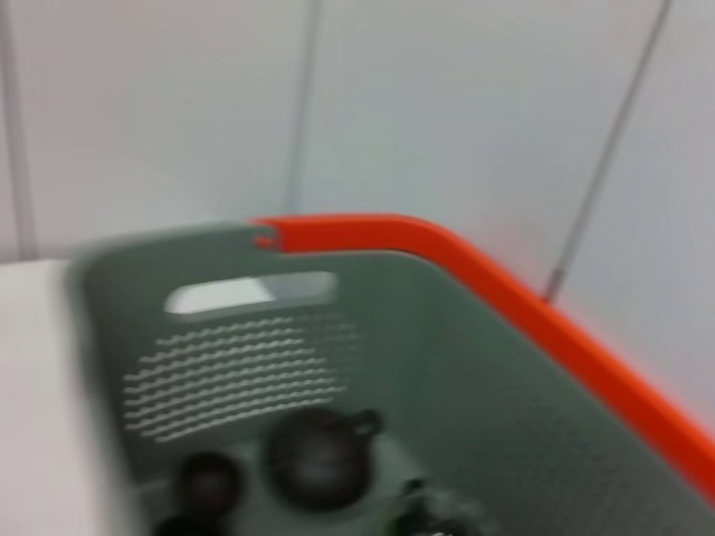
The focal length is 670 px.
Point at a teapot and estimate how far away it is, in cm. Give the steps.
Location: (318, 460)
Endpoints: (264, 455), (371, 461)
Apparent span = sqrt((371 - 264)^2 + (461 - 455)^2) = 107 px
Actual span: about 7.6 cm
Depth = focal length * actual span / apparent span = 670 * 7.6 / 107 = 47.6 cm
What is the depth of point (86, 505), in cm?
44.8
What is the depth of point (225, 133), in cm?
67.3
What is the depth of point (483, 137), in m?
0.456
